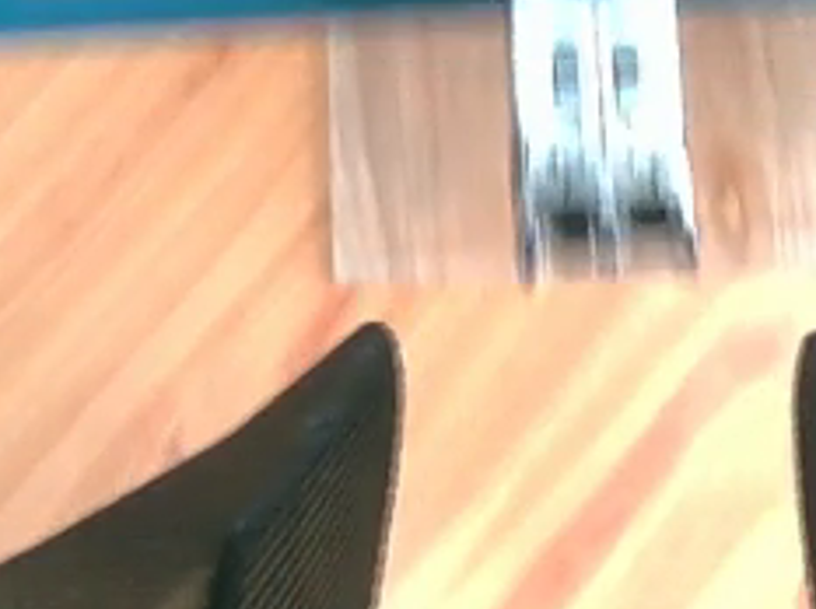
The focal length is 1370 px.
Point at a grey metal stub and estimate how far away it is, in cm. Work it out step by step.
Pixel: (600, 155)
Opposite edges: (514, 122), (686, 115)
Size in the image = √((686 - 514)² + (122 - 115)²) = 172 px
Real size ≈ 1.3 cm
Depth = focal length · real size / size in the image = 1370 · 1.3 / 172 = 10.4 cm
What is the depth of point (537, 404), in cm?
40.1
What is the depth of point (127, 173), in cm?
39.1
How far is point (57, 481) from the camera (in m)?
0.385
